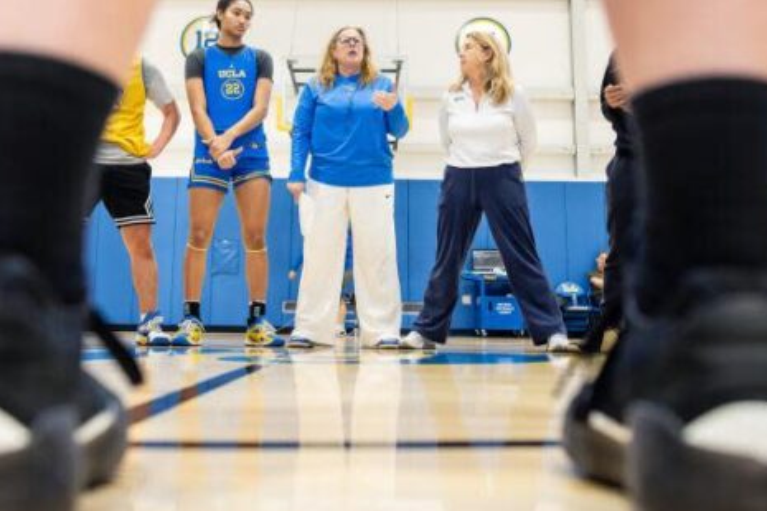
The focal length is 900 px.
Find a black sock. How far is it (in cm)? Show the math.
Position in the image: (23, 164)
Endpoints: (17, 253), (33, 58)
Size in the image = sqrt((33 - 17)**2 + (253 - 58)**2) = 196 px
True size ~ 13.7 cm
Depth = focal length * true size / size in the image = 900 * 13.7 / 196 = 62.9 cm
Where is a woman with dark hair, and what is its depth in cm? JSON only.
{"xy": [230, 164], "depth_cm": 422.8}
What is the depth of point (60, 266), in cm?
65.8
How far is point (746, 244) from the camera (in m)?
0.642
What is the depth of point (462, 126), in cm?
421.5
